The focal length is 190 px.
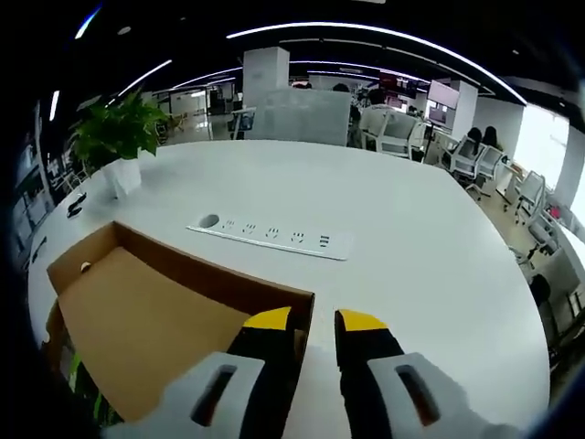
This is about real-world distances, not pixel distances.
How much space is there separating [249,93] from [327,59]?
2276 mm

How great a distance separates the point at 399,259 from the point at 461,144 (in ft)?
8.189

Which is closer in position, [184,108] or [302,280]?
[302,280]

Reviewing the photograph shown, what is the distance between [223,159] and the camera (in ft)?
1.956

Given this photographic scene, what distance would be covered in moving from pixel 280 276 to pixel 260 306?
105mm

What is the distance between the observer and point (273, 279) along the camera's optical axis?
0.782 feet

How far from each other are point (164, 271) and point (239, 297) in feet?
0.323

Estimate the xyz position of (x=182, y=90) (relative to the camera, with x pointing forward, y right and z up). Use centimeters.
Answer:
(356.7, -356.6, 377.2)

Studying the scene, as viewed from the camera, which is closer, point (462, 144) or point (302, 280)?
point (302, 280)

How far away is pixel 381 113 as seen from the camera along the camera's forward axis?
5.860 feet

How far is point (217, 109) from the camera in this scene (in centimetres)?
419.0

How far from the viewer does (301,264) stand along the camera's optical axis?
0.853 ft

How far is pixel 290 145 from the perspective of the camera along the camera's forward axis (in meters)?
0.722

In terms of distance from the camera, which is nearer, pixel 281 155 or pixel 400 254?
pixel 400 254

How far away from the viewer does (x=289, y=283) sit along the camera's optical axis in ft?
0.770

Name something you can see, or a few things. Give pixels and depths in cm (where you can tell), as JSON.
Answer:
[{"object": "white power strip", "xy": [274, 238], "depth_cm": 29.9}, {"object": "brown lid", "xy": [137, 320]}, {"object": "table", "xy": [411, 238], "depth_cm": 31.1}, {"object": "potted plant", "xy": [119, 137]}]

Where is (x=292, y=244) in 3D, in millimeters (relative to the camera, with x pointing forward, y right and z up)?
(290, -24, -32)

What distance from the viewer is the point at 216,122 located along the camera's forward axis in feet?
13.451
